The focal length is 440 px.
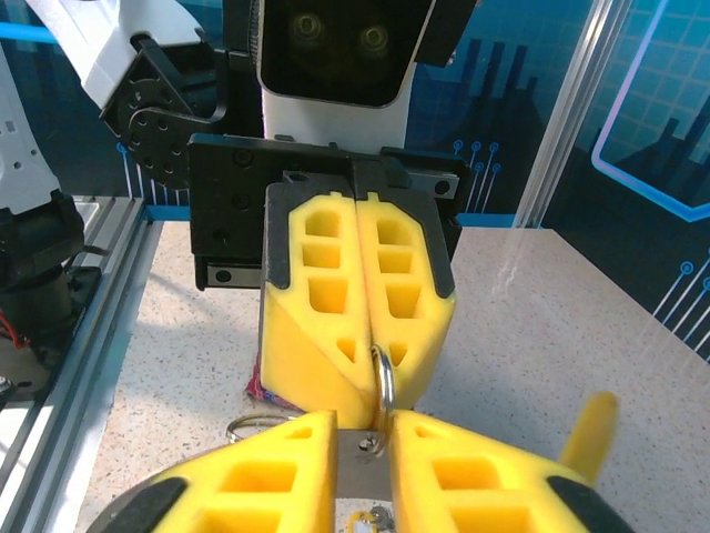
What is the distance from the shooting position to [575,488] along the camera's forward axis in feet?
0.198

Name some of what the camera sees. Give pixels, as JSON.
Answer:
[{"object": "keyring", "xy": [386, 394]}]

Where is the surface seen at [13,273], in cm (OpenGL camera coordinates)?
(-29.0, -0.2, -36.3)

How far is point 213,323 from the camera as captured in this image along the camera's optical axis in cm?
49.3

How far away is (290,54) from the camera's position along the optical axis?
0.407 feet

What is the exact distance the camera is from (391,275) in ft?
0.379

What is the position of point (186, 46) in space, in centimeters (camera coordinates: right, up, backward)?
(-9.7, 12.9, -24.6)

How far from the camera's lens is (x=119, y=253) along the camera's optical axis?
22.95 inches

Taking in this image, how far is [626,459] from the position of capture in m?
0.416

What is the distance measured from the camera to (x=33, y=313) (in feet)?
1.331

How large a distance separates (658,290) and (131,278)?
2.412 feet

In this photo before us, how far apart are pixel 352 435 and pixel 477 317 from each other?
0.505 m

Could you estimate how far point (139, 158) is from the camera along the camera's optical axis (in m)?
0.235

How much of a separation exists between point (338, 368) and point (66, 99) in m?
0.712

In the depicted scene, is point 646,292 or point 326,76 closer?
point 326,76

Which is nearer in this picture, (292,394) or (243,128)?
(292,394)

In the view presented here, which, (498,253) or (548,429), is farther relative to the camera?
(498,253)

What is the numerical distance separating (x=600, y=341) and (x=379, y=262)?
554 mm
